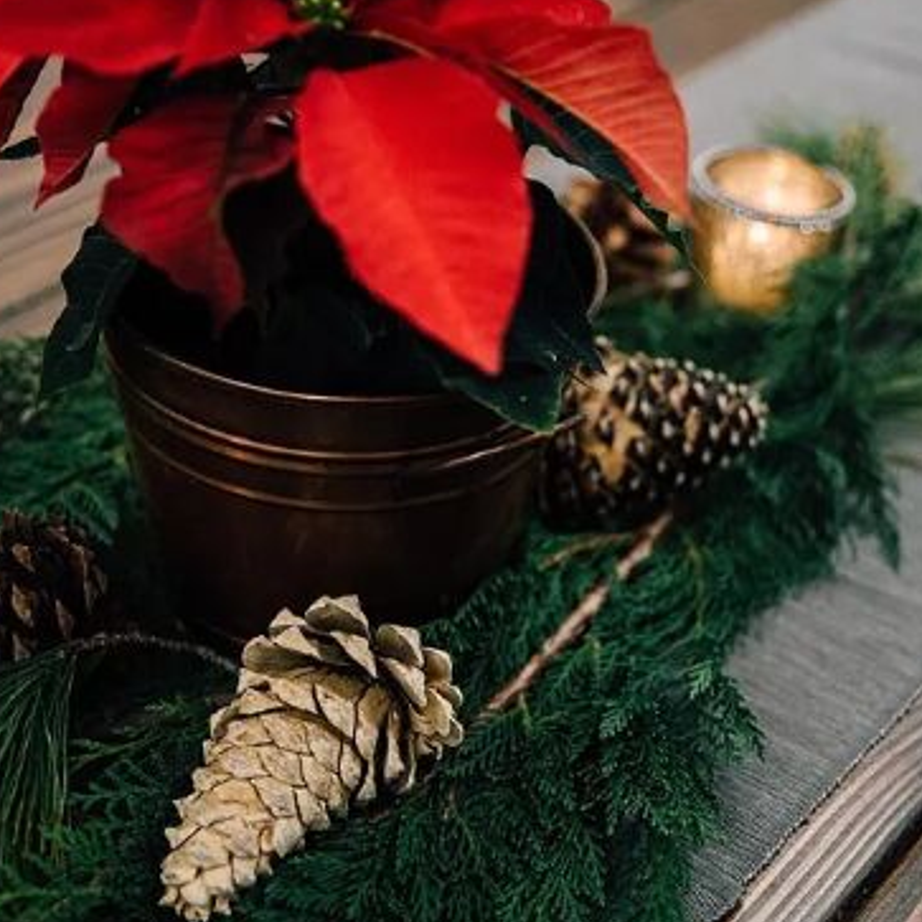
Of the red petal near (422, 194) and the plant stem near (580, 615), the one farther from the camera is the plant stem.
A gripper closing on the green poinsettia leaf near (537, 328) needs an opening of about 71 millimetres.
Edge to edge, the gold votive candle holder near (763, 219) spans 74 millimetres.
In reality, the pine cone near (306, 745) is 60 millimetres wide.
